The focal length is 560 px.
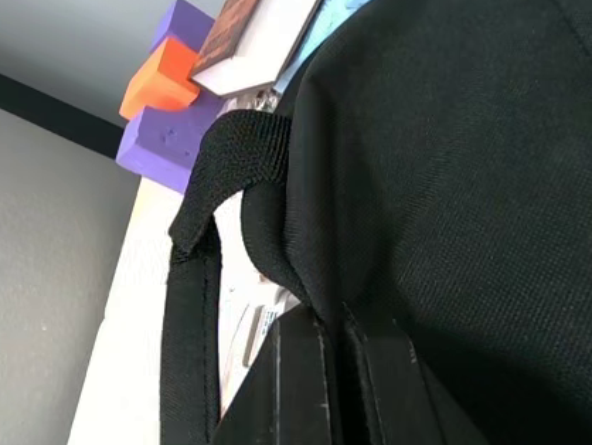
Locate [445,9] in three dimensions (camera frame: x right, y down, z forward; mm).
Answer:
(37, -53, 147)

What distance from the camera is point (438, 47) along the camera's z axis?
5.49 inches

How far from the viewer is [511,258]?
101 mm

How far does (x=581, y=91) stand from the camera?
0.370 ft

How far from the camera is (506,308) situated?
9.7 centimetres

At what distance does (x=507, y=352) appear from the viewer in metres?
0.094

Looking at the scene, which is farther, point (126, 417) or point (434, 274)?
point (126, 417)

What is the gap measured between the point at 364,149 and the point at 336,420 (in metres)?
0.073

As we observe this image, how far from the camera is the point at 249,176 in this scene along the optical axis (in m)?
0.115

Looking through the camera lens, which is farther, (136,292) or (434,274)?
(136,292)

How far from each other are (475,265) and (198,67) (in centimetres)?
40.6

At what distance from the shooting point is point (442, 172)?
0.119m

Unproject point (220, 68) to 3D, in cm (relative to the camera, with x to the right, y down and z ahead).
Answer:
(-5.7, -11.5, 42.5)

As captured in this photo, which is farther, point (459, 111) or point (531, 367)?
point (459, 111)

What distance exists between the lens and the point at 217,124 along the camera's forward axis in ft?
0.400

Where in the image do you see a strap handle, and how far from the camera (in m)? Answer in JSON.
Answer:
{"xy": [187, 349], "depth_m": 0.114}

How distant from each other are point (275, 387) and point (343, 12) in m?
0.352
